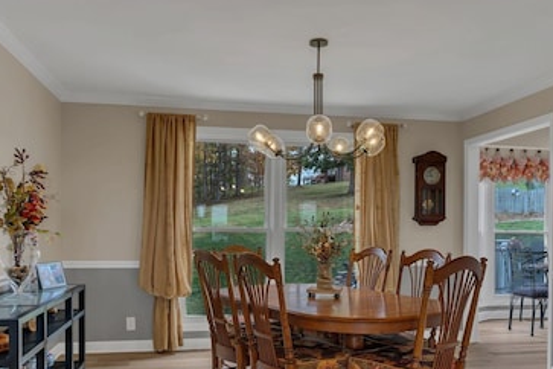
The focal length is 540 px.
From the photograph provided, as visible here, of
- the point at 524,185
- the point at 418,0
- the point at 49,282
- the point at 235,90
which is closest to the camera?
the point at 418,0

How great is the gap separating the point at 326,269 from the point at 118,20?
194 centimetres

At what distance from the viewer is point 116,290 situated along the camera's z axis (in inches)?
199

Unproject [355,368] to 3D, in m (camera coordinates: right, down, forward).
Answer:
(0.42, 0.98, 2.77)

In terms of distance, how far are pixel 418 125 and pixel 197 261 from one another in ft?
10.3

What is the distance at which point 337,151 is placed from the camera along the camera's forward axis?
3809mm

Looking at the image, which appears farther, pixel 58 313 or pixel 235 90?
pixel 235 90

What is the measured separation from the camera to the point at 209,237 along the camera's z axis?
17.7 feet

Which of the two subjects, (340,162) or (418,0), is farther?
(340,162)

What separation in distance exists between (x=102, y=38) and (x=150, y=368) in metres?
2.59

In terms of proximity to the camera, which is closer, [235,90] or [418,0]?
[418,0]

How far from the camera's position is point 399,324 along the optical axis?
2601 millimetres

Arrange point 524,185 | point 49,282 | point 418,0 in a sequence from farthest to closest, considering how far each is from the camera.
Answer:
point 524,185 > point 49,282 > point 418,0

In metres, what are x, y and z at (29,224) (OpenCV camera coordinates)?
(-1.37, 0.23, 3.11)

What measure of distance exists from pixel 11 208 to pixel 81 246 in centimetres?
204

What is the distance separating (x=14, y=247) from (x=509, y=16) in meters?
3.09

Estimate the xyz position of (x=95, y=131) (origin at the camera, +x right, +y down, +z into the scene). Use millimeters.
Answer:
(-1647, -466, 5137)

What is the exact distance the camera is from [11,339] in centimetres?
241

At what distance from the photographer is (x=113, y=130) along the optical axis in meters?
5.16

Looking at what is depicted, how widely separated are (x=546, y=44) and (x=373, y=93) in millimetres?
1598

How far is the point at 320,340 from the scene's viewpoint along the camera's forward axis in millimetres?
3281

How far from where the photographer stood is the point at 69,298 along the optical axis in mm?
3415

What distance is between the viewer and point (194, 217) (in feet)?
17.6
